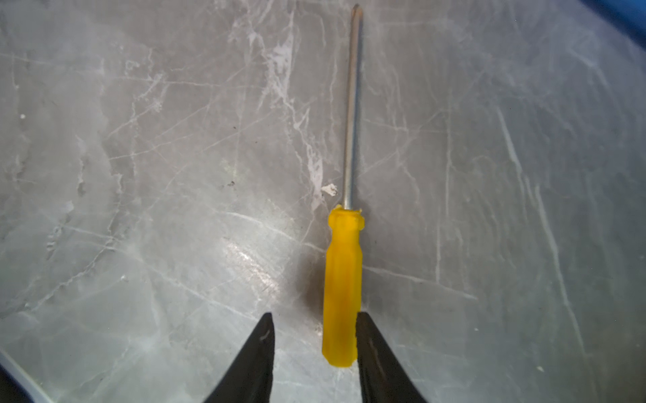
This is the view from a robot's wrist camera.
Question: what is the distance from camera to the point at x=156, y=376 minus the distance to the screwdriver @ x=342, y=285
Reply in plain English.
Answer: The point at x=156, y=376 sits deeper in the scene than the screwdriver @ x=342, y=285, by 22 mm.

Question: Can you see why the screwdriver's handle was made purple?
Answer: The screwdriver's handle is yellow, not purple.

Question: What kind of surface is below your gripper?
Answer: a grey, marble-patterned surface

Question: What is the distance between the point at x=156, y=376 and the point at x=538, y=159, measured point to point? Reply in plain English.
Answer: In the real scene, the point at x=156, y=376 and the point at x=538, y=159 are separated by 234 mm, point to point.

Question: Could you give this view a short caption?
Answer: Gripper poised over a yellow-handled screwdriver

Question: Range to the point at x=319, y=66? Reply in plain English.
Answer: The depth of the point at x=319, y=66 is 121 mm.

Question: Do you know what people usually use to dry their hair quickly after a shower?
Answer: a hair dryer

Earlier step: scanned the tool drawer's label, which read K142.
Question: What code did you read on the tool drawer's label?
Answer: The tool drawer's label read K142.

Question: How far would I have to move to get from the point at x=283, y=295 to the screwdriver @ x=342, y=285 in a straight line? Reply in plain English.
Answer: The real-world distance between the point at x=283, y=295 and the screwdriver @ x=342, y=285 is approximately 36 mm.

